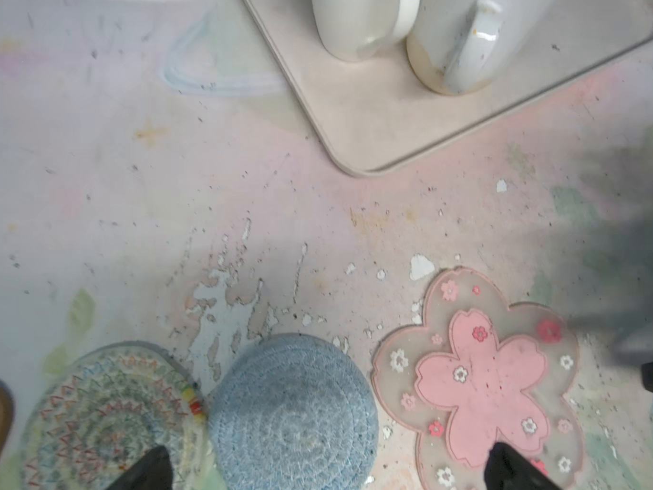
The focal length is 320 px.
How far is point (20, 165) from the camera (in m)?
0.232
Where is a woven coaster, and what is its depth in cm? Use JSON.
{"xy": [109, 431], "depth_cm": 19.6}
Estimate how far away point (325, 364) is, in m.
0.217
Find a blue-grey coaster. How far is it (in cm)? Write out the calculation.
Location: (293, 431)
Endpoints: (213, 450), (376, 409)
Span in pixels = √((376 - 213)² + (450 - 409)²) = 168 px
Physical span ≈ 10.6 cm
Depth = focal length · physical span / span in pixels = 320 · 10.6 / 168 = 20.2 cm
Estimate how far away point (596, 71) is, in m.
0.301
